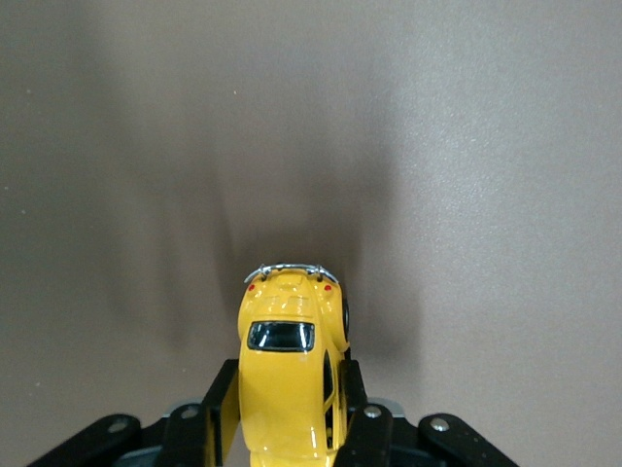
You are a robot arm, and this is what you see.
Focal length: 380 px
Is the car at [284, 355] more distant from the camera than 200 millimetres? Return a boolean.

False

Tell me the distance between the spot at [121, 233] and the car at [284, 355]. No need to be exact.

99 millimetres

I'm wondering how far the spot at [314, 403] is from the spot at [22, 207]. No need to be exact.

164 millimetres

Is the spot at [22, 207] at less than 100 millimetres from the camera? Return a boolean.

False

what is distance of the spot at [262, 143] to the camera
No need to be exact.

160 millimetres

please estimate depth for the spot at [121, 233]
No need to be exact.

175 millimetres

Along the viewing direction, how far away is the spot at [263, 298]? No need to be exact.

143 millimetres

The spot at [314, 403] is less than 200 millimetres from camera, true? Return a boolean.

True

